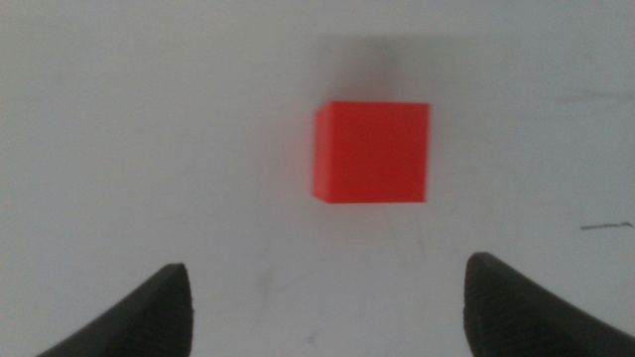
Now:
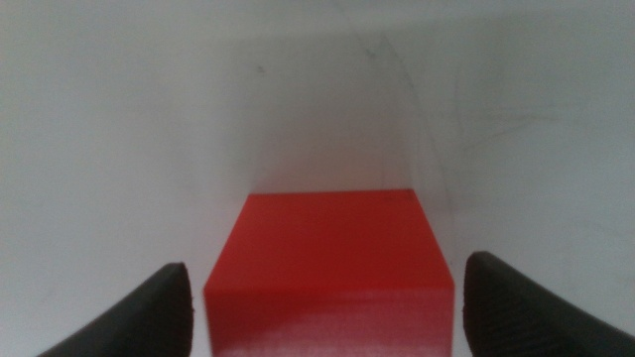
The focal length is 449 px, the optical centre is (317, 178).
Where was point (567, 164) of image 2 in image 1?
[475, 120]
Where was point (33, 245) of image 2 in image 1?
[204, 147]
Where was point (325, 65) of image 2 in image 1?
[366, 65]
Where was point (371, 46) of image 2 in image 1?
[386, 58]
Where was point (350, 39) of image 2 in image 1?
[377, 54]
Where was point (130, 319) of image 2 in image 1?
on the gripper
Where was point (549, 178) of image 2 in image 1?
[468, 126]
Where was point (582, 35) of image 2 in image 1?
[475, 62]
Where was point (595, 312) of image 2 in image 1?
[500, 202]
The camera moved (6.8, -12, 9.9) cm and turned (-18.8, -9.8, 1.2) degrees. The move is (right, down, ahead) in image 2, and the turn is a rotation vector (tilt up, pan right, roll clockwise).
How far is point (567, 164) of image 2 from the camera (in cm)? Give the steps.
In image 1: (475, 120)
Lens distortion: small
Corrected for the turn = (475, 120) rotated by (18.8, 9.8, -1.2) degrees = (589, -61)
Parallax in y = -61 - 164 = -225 px
Pixels from centre = -61 - 178 = -239 px
Depth = (focal length · move down - pixels from centre · move ahead) / parallax = (449 · (-12) - (-239) · 9.9) / (-225) = (-5388 - (-2366.1)) / (-225) = -3021.9 / (-225) = 13.4 cm
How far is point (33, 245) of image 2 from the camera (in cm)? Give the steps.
In image 1: (204, 147)
Lens distortion: small
Corrected for the turn = (204, 147) rotated by (18.8, 9.8, -1.2) degrees = (276, -6)
Parallax in y = -6 - 245 = -251 px
Pixels from centre = -6 - 178 = -184 px
Depth = (focal length · move down - pixels from centre · move ahead) / parallax = (449 · (-12) - (-184) · 9.9) / (-251) = (-5388 - (-1821.6)) / (-251) = -3566.4 / (-251) = 14.2 cm
